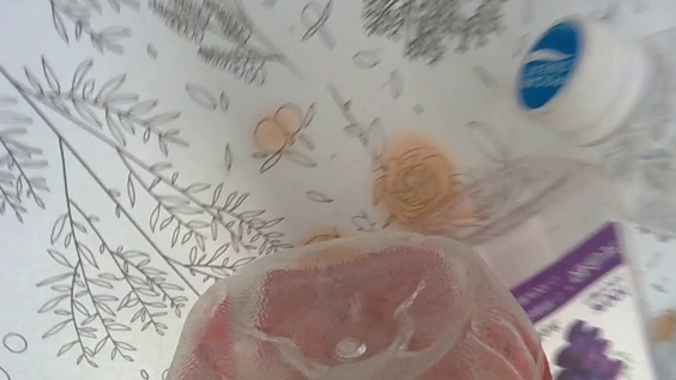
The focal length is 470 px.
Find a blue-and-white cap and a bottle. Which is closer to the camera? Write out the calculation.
Blue-and-white cap: pixel (581, 78), depth: about 12.3 cm
Bottle: pixel (659, 106), depth: about 18.8 cm
Comparison: 12.3 < 18.8
Closer to the camera: blue-and-white cap
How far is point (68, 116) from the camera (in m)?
0.125
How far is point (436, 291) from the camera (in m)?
0.078
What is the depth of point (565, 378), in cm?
15.8
